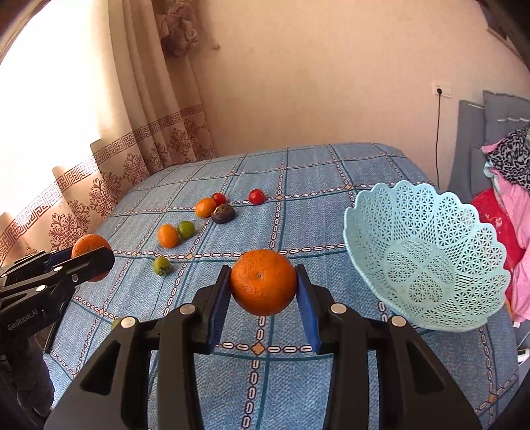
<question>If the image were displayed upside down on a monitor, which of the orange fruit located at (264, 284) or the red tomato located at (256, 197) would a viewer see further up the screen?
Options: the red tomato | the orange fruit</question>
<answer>the orange fruit</answer>
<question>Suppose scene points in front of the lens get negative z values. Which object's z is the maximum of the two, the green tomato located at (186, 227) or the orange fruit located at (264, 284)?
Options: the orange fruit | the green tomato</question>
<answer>the orange fruit</answer>
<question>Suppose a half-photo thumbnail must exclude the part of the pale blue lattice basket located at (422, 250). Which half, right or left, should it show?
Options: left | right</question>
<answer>left</answer>
